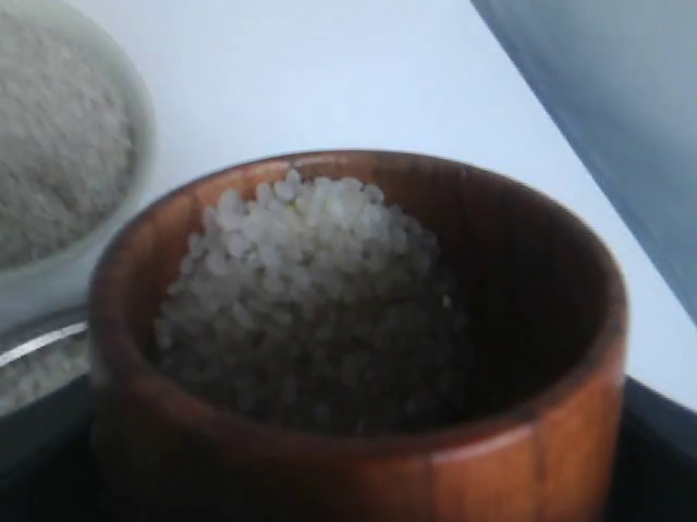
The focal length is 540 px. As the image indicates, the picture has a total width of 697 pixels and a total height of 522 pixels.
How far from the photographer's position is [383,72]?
0.350 metres

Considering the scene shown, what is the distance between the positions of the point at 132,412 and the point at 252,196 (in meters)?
0.049

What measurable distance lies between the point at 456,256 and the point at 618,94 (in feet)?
1.247

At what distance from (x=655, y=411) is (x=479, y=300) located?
0.119 feet

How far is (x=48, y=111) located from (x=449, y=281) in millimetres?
175

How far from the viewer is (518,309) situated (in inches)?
3.91

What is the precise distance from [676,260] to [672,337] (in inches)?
2.98

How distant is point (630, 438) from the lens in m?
0.075

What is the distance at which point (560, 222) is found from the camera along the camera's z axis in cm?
8.9

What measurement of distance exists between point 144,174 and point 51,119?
0.038m

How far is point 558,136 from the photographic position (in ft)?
1.326

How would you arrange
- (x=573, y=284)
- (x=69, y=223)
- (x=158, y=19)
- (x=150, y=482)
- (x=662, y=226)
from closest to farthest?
(x=150, y=482), (x=573, y=284), (x=69, y=223), (x=158, y=19), (x=662, y=226)

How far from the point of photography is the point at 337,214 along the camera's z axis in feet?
0.329

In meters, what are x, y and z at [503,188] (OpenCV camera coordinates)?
(0.028, -0.009, 0.098)

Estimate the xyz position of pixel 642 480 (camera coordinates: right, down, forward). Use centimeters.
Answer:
(4.0, 3.3, 7.4)

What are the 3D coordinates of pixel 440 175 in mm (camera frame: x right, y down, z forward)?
(18, -12, 104)

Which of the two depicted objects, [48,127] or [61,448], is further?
[48,127]

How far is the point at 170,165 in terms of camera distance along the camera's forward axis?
0.869 ft

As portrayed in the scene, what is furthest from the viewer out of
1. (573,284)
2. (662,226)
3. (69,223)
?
(662,226)

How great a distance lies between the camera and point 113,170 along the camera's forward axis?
20.6cm

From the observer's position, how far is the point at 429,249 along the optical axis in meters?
0.104

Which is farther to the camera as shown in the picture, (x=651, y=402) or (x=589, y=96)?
(x=589, y=96)

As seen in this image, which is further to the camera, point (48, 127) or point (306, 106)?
point (306, 106)
